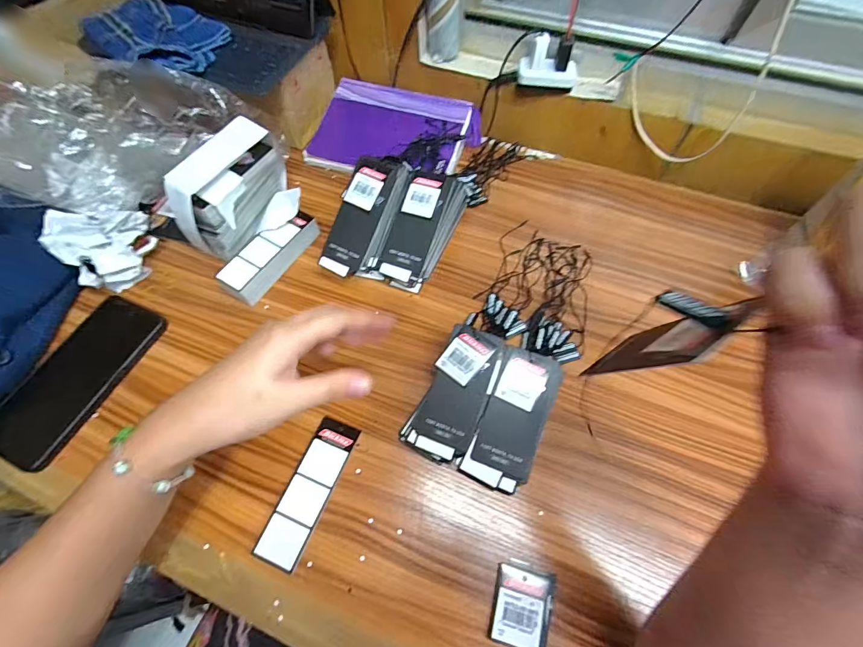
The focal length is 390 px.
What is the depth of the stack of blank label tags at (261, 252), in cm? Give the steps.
Edge pixels: (310, 215), (232, 293)
Real span ≈ 12.5 cm
Span in pixels = √((310 − 232)² + (293 − 215)²) = 110 px
Distance = focal length × real span ÷ span in pixels = 390 × 12.5 ÷ 110 = 44.3 cm
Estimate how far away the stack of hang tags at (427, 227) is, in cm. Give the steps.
Edge pixels: (446, 176), (397, 287)
Real span ≈ 13.6 cm
Span in pixels = √((446 − 397)² + (287 − 176)²) = 121 px
Distance = focal length × real span ÷ span in pixels = 390 × 13.6 ÷ 121 = 43.8 cm
